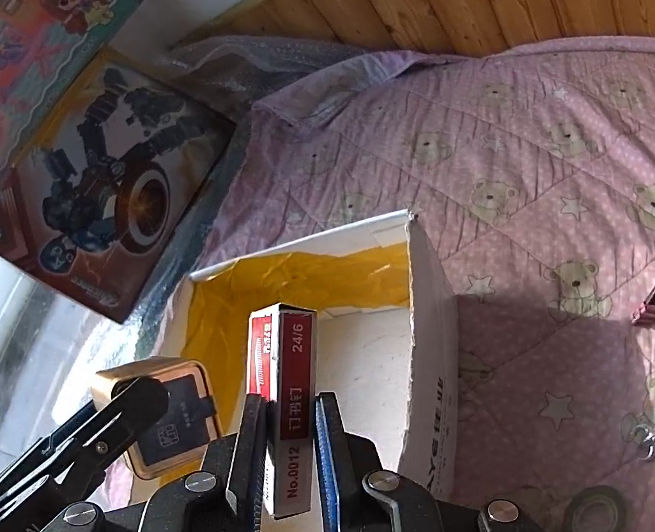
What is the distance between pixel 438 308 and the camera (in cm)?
27.1

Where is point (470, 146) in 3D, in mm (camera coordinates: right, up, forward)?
(176, 148, 449)

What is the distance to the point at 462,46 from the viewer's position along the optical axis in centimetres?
55.2

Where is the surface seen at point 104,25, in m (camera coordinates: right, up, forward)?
(-0.415, 0.489, 0.577)

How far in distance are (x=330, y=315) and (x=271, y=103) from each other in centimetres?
41.7

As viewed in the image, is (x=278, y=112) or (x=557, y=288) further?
(x=278, y=112)

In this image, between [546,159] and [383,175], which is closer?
[546,159]

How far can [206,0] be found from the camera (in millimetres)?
626

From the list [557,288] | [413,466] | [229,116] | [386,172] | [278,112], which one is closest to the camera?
[413,466]

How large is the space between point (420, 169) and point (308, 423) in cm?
41.4

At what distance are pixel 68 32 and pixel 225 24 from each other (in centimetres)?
31.6

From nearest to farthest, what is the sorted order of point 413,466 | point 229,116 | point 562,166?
point 413,466
point 562,166
point 229,116

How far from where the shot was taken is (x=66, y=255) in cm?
59.7

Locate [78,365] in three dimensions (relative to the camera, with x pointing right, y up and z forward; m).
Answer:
(-0.493, -0.191, 0.654)

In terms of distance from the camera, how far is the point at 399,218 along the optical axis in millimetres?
274

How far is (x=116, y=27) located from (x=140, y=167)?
1.027 feet

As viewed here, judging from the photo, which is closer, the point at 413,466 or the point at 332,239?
the point at 413,466

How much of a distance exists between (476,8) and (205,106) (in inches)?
21.15

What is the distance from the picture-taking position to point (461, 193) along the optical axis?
42.0 centimetres

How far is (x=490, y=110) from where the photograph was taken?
461mm

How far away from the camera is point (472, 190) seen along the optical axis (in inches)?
16.24

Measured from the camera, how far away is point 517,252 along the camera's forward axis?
0.345m

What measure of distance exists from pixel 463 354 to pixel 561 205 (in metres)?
0.180
